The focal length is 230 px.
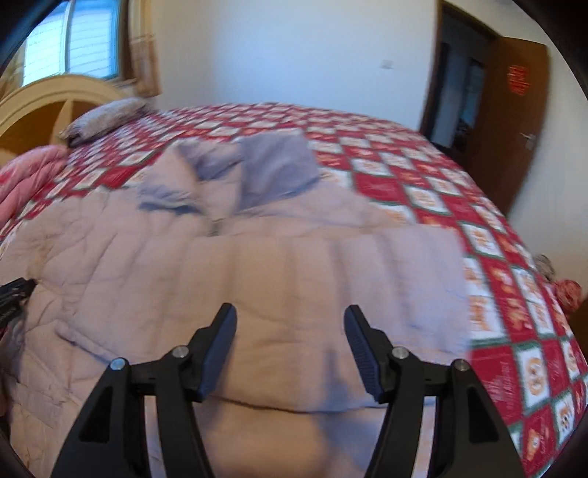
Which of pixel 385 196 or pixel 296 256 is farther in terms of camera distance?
pixel 385 196

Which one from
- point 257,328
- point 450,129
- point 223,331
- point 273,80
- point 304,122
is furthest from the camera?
point 450,129

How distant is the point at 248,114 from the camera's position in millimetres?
775

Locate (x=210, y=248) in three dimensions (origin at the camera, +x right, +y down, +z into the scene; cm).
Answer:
(-7.0, -0.3, 19.8)

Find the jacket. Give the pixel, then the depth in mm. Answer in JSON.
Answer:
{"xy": [294, 265], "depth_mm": 184}

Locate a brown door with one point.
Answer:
(507, 121)

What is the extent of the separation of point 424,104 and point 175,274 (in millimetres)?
2357

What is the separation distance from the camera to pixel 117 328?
120 millimetres

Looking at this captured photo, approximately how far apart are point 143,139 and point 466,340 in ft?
2.992

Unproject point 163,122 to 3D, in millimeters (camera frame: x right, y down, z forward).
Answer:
(-556, -584, 773)

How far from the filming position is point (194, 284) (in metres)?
0.167

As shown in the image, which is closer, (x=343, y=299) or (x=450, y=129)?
(x=343, y=299)

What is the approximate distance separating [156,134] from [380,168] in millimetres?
733

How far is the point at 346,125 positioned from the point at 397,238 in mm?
678

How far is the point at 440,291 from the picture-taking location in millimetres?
148

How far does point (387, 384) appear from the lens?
0.062 meters

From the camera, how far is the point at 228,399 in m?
0.114

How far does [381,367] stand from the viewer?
0.068 meters

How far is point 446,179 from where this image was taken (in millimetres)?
442
